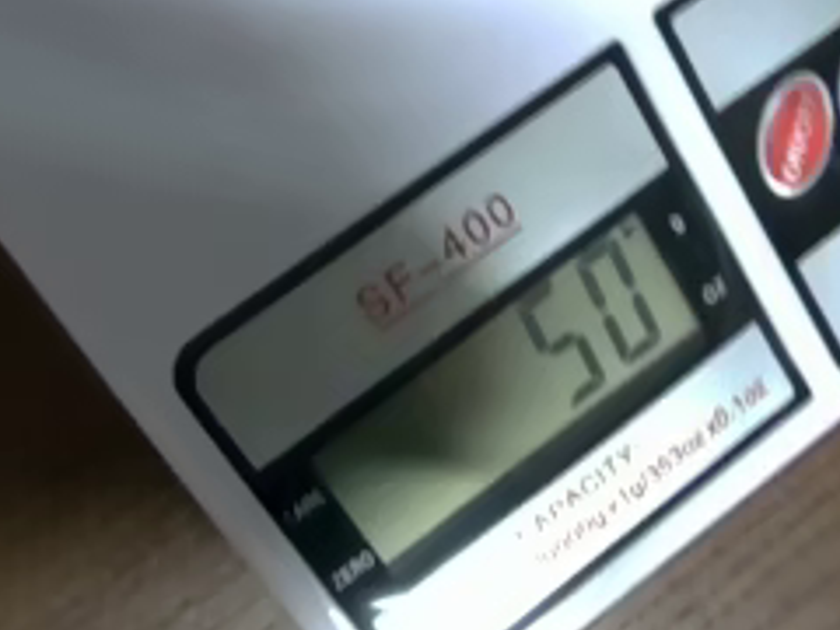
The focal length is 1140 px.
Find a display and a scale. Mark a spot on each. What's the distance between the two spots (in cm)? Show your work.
Display: pixel (596, 320), depth: about 14.5 cm
Scale: pixel (519, 99), depth: about 13.7 cm
Offset in the image plane: about 2.8 cm
Depth offset = 14.5 - 13.7 = 0.8 cm
Distance = sqrt(offset in the image plane^2 + depth offset^2) = sqrt(2.8^2 + 0.8^2) = 2.9 cm
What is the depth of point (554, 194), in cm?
14.1
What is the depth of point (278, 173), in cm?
13.0
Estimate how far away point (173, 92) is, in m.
0.126
